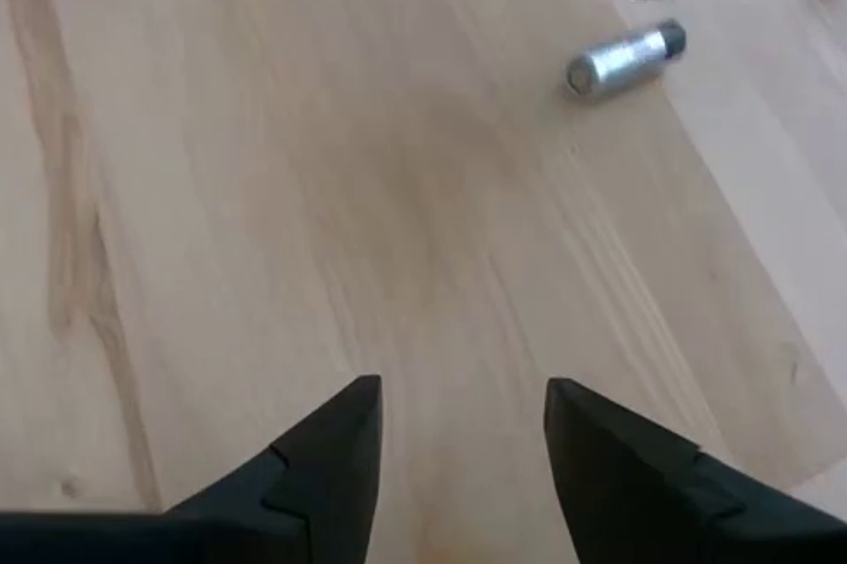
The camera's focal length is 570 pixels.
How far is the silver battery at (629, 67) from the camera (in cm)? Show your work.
True span ~ 1.7 cm
Edge pixels: (619, 39), (636, 85)
Span in pixels = sqrt((636 - 619)**2 + (85 - 39)**2) = 49 px
Distance from the camera = focal length * true span / span in pixels = 570 * 1.7 / 49 = 19.8 cm
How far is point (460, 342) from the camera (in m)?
0.14
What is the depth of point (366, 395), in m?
0.10
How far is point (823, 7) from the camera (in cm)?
24.6
